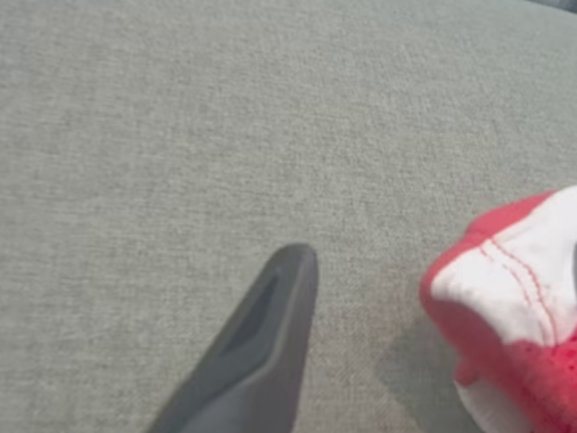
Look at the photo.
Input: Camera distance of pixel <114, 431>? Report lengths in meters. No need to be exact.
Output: 0.13 m.
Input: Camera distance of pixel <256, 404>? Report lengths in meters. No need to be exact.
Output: 0.08 m.
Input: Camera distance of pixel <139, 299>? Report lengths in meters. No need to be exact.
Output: 0.15 m.
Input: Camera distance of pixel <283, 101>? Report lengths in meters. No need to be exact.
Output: 0.21 m.
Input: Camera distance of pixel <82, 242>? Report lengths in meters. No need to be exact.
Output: 0.16 m.
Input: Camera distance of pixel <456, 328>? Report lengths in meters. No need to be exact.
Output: 0.12 m.
